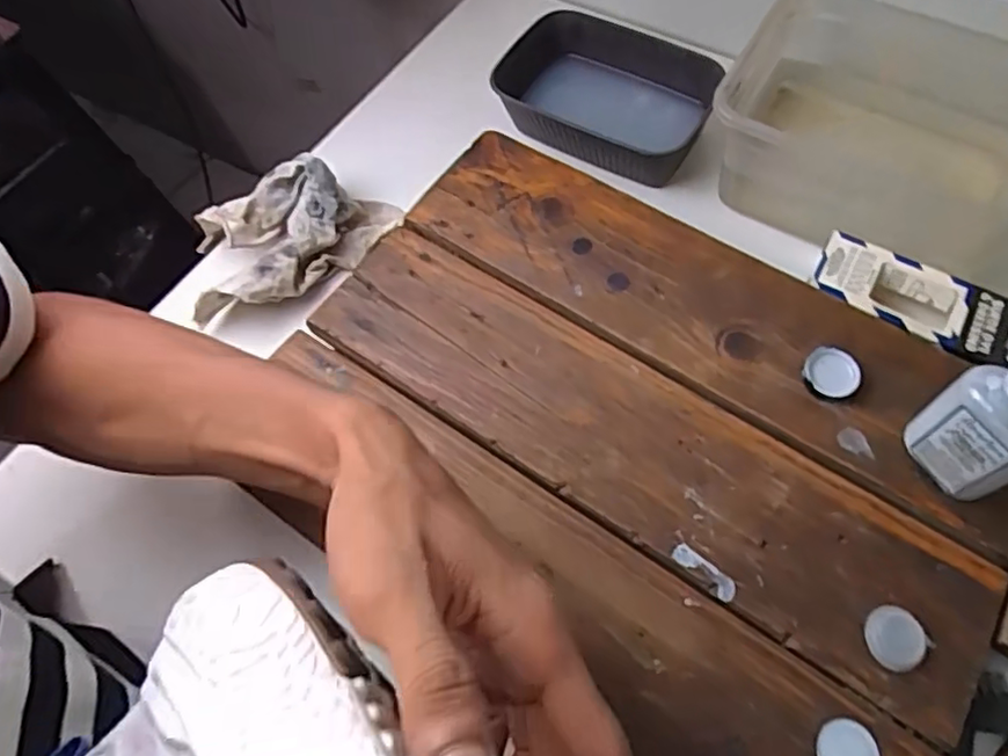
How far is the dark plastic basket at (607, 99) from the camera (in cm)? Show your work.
Opposite edges: (502, 57), (701, 131)
Physical size ≈ 17.2 cm
Apparent size = √((701 - 502)² + (131 - 57)²) = 212 px
Focal length ≈ 690 px
Distance from the camera = focal length · physical size / apparent size = 690 · 17.2 / 212 = 56.0 cm
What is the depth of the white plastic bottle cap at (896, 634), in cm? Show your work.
Opposite edges: (896, 605), (896, 673)
Physical size ≈ 3.3 cm
Apparent size = 673 - 605 = 68 px
Distance from the camera = focal length · physical size / apparent size = 690 · 3.3 / 68 = 33.5 cm
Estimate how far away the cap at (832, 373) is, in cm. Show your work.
Opposite edges: (801, 374), (862, 374)
Physical size ≈ 3.5 cm
Apparent size = 862 - 801 = 61 px
Distance from the camera = focal length · physical size / apparent size = 690 · 3.5 / 61 = 39.6 cm
